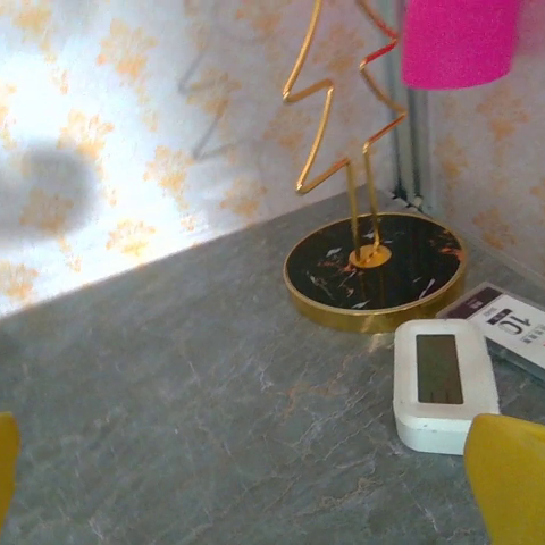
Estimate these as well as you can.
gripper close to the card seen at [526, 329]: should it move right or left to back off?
Left

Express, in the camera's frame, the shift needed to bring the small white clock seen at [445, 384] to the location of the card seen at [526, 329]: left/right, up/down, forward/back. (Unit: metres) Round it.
0.07 meters right; 0.03 meters up; 0.03 meters forward

